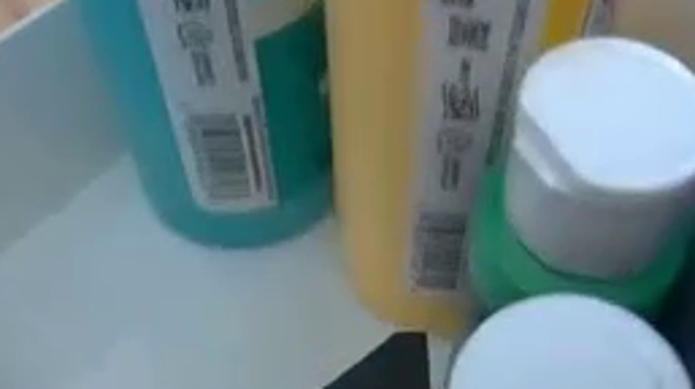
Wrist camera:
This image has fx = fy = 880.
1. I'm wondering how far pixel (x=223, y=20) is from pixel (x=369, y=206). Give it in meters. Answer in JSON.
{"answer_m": 0.044}
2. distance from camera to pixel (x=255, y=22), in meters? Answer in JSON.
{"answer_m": 0.162}
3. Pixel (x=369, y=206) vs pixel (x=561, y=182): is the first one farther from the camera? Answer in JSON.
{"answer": true}
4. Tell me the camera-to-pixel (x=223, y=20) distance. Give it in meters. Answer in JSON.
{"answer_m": 0.159}
